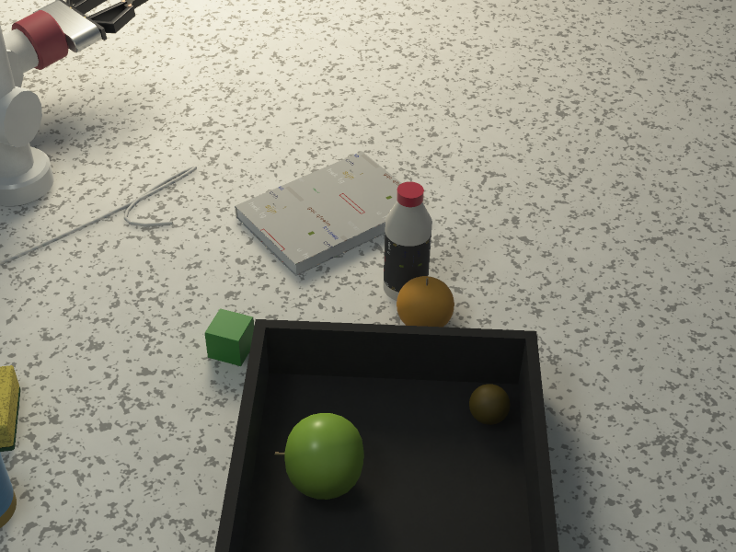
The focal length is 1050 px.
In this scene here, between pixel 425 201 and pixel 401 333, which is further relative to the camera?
pixel 425 201

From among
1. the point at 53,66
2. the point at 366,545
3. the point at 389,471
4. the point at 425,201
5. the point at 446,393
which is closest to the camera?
the point at 366,545

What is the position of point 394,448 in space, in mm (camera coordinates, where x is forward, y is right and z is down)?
(1084, 27, 179)

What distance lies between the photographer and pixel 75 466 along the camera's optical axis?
106.5 cm

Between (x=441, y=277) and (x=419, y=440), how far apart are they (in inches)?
10.13

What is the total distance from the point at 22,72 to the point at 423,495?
0.820 metres

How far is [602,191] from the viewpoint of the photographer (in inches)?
55.64

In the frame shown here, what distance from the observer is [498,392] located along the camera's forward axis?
1088 millimetres

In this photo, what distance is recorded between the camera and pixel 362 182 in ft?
4.552

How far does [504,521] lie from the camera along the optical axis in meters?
1.021

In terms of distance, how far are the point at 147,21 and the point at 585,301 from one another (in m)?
0.908

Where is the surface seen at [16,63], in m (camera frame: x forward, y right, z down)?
(1.409, -0.474, -0.286)

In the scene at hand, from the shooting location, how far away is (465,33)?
1719 mm

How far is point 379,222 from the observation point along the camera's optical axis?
1.328m

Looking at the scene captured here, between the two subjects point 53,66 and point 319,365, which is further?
point 53,66

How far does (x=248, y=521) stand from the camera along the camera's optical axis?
3.335 feet

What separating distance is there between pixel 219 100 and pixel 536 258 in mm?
555
